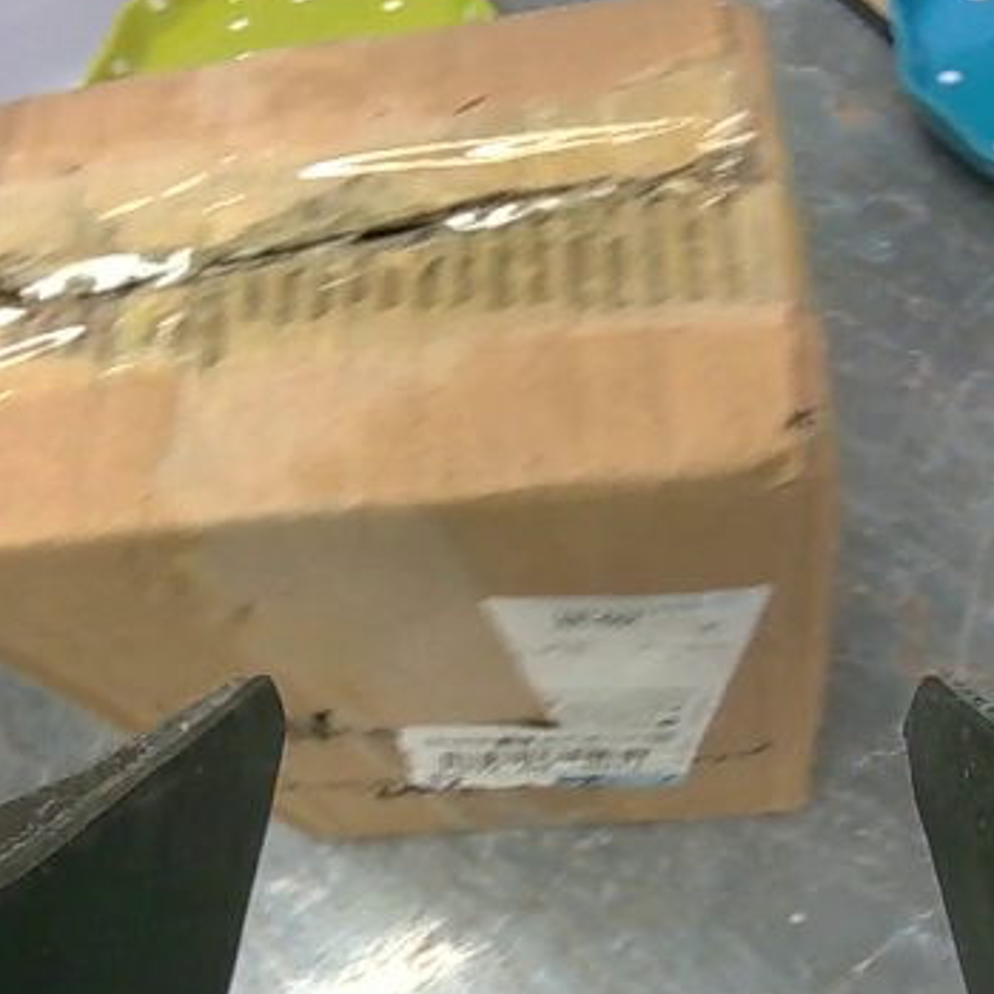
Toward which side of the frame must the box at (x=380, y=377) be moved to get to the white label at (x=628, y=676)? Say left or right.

right

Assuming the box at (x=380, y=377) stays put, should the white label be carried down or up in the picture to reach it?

up

